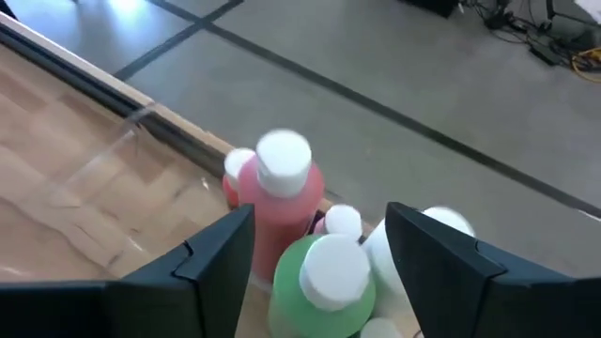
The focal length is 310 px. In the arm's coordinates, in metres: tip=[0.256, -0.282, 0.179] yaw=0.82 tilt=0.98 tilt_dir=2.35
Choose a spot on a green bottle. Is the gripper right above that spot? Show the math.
Green bottle: pixel (319, 281)
Going straight down, the gripper lands at: (321, 240)
Gap right in the picture ≈ -0.002 m
Gap up in the picture ≈ -0.015 m
Picture right, in the arm's axes = (cos(yaw), sin(yaw)) = (cos(0.82), sin(0.82)) = (0.682, 0.731)
Picture up, in the arm's axes = (-sin(yaw), cos(yaw)) = (-0.731, 0.682)
Move = gap right × picture right + gap up × picture up = -0.002 × (0.682, 0.731) + (-0.015) × (-0.731, 0.682) = (0.010, -0.012) m
New position = tip + move = (0.256, -0.282) + (0.010, -0.012) = (0.266, -0.294) m
Distance to move = √(0.010² + (-0.012)²) = 0.016 m
Lined up (within 0.02 m)? 0.016 < 0.02, so yes
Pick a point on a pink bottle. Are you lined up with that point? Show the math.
Pink bottle: pixel (280, 192)
Going straight down, the gripper lands at: (321, 240)
Gap right in the picture ≈ -0.018 m
Gap up in the picture ≈ 0.031 m
Picture right, in the arm's axes = (cos(yaw), sin(yaw)) = (cos(0.82), sin(0.82)) = (0.682, 0.731)
Picture up, in the arm's axes = (-sin(yaw), cos(yaw)) = (-0.731, 0.682)
Move = gap right × picture right + gap up × picture up = -0.018 × (0.682, 0.731) + 0.031 × (-0.731, 0.682) = (-0.035, 0.008) m
New position = tip + move = (0.256, -0.282) + (-0.035, 0.008) = (0.221, -0.274) m
Distance to move = √((-0.035)² + 0.008²) = 0.036 m
Lined up (within 0.02 m)? 0.036 ≥ 0.02, so no
